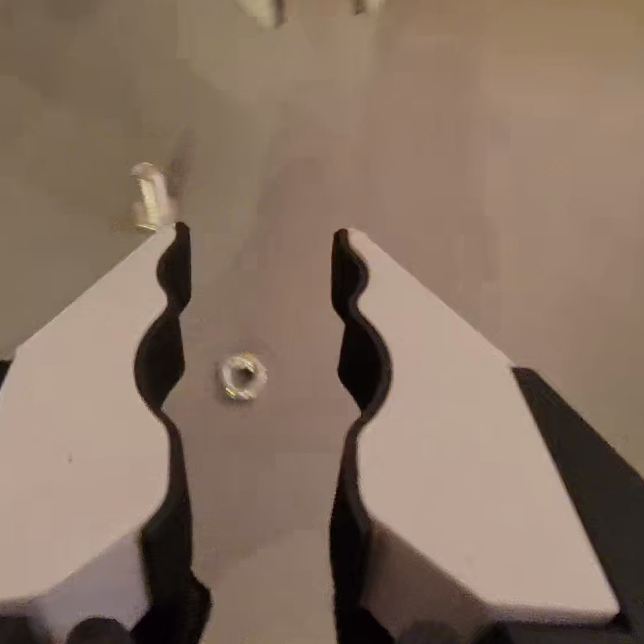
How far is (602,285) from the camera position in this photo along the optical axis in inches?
11.34

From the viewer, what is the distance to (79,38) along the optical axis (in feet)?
0.951

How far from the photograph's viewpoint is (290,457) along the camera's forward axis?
24.5cm

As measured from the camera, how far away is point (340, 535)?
22.6 centimetres

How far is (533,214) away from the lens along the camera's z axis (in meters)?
0.295

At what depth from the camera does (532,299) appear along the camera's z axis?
11.08 inches

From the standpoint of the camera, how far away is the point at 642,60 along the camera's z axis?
1.091 feet

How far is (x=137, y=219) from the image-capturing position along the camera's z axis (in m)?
0.263

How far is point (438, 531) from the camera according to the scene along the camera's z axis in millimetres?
72
